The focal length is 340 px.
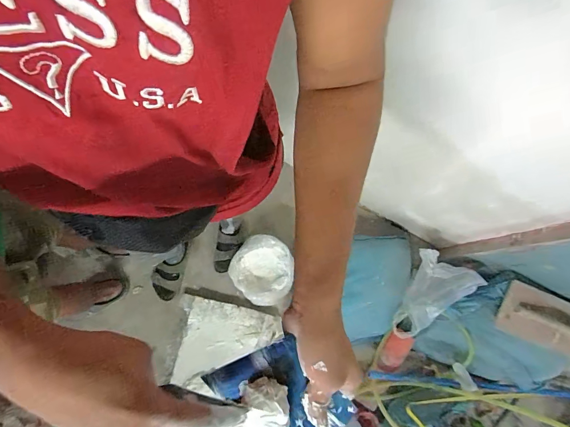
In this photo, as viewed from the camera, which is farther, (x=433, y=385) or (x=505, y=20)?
(x=433, y=385)

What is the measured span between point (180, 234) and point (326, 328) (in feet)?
0.738

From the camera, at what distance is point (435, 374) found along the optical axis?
1218mm

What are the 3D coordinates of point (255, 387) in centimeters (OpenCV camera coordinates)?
(-2.9, 16.5, 31.5)

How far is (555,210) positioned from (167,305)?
3.806 feet

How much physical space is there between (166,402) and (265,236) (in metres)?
0.963

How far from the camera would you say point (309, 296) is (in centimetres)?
31.7

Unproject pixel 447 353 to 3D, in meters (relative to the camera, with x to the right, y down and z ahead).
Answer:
(0.542, 0.476, 1.184)

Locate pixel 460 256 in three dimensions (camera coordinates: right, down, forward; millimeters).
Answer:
(575, 147, 1175)

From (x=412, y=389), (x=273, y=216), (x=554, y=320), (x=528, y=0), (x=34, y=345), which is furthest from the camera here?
(x=273, y=216)

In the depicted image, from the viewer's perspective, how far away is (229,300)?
122.2 cm

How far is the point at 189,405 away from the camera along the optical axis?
229 mm

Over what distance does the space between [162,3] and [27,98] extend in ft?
0.332

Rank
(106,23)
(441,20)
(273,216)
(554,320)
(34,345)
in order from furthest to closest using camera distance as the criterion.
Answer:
(273,216)
(554,320)
(441,20)
(34,345)
(106,23)

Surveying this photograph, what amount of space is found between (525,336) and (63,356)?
1.181 metres

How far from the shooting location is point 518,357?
3.541ft

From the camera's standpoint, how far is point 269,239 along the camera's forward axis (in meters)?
1.166

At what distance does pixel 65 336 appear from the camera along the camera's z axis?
0.727 feet

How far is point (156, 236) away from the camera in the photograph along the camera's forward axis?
1.376 feet

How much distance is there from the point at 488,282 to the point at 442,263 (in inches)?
5.82

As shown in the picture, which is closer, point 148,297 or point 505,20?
point 505,20

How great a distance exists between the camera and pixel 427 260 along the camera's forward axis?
3.734 feet
